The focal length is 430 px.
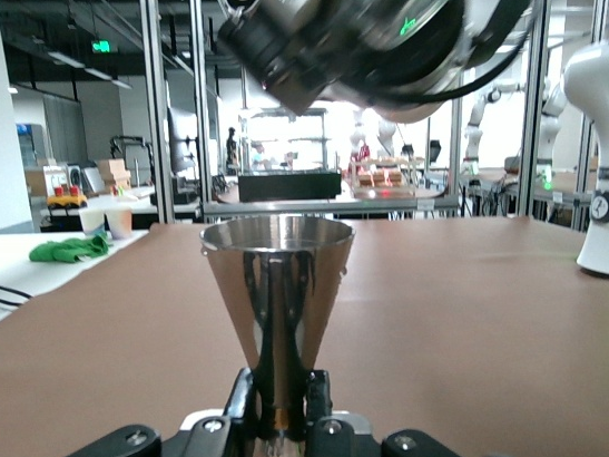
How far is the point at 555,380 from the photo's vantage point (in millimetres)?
414

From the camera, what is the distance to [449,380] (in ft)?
1.38

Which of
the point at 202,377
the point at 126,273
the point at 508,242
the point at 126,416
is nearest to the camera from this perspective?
the point at 126,416

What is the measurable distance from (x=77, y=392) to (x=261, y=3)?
1.268 ft

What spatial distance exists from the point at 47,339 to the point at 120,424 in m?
0.24

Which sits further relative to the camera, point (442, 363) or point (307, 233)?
point (442, 363)

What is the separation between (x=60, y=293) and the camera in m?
0.72

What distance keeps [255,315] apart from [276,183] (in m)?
1.92

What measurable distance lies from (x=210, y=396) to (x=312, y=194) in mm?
1695

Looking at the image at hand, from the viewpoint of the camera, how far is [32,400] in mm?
403

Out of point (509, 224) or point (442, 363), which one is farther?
point (509, 224)

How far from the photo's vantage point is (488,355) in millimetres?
473

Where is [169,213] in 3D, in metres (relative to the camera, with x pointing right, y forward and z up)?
(-0.426, 1.373, 0.047)

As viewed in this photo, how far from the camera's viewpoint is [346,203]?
1976 mm

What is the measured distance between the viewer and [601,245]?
742 mm

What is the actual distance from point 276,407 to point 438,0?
22.6 cm

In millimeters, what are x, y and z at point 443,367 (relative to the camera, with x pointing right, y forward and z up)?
(147, 447, -146)

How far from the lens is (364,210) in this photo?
197.4cm

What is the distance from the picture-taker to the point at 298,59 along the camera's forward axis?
0.25 meters

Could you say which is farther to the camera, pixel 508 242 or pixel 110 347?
pixel 508 242

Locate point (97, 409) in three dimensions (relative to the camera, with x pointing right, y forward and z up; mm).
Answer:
(-188, 385, -165)

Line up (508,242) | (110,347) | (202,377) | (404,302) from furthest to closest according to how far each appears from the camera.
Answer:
(508,242) > (404,302) > (110,347) > (202,377)

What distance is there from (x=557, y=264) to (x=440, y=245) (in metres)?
0.25
